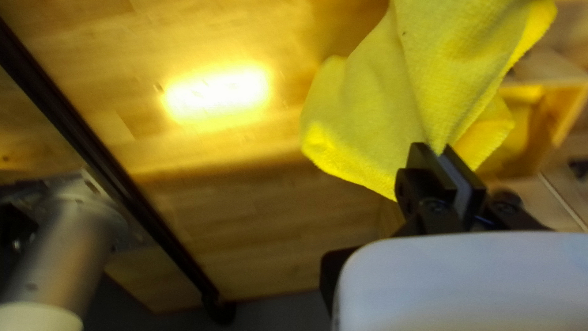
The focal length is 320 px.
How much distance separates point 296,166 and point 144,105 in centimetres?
20.9

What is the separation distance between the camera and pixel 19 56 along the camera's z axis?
0.316 m

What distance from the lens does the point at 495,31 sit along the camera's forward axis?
0.129 meters

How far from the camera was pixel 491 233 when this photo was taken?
7.8cm

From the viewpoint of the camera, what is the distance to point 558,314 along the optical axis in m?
0.059

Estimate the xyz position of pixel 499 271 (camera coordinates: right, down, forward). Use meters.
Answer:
(0.043, 0.022, 0.068)

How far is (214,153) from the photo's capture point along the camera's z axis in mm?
433

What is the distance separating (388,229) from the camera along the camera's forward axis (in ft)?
1.747

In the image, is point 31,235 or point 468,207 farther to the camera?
point 31,235

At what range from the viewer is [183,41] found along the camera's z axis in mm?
330

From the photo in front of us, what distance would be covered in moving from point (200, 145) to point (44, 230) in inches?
9.27

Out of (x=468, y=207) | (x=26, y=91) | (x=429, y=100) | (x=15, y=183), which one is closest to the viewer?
(x=468, y=207)

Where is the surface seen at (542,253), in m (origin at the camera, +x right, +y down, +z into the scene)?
(0.055, 0.019, 0.072)

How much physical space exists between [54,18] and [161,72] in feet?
0.335

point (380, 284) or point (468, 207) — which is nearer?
point (380, 284)

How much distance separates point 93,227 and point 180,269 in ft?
0.588

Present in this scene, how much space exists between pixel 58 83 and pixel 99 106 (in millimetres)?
44

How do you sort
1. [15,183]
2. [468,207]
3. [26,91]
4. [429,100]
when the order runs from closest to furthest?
[468,207]
[429,100]
[26,91]
[15,183]

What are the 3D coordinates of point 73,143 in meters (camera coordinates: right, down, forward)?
(-0.258, -0.030, 0.380)

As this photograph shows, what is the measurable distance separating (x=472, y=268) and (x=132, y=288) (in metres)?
0.721

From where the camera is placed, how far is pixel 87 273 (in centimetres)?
42.5

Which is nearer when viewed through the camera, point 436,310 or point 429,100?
point 436,310

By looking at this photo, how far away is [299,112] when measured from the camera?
398 mm
